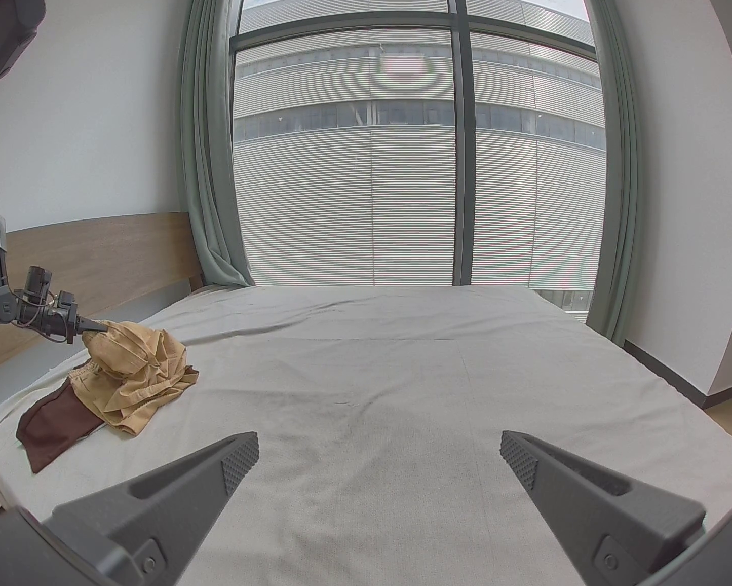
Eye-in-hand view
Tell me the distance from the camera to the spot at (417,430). 0.43 meters
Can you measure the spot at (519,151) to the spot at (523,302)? 0.87 meters
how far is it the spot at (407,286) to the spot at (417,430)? 1.03 meters
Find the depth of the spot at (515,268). 1.40 meters
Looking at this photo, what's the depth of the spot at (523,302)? 1.09 meters
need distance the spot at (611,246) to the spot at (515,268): 0.63 meters
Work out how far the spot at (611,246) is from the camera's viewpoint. 1.16 meters
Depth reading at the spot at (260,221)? 1.50 meters
